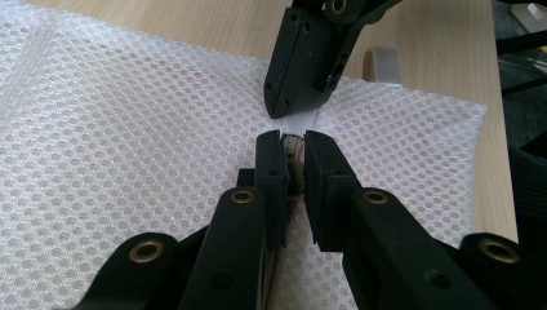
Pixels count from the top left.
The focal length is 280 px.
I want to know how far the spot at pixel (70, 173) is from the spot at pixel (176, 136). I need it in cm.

4.1

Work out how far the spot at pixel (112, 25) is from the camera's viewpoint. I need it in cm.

13.1

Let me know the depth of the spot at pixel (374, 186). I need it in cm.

11.8

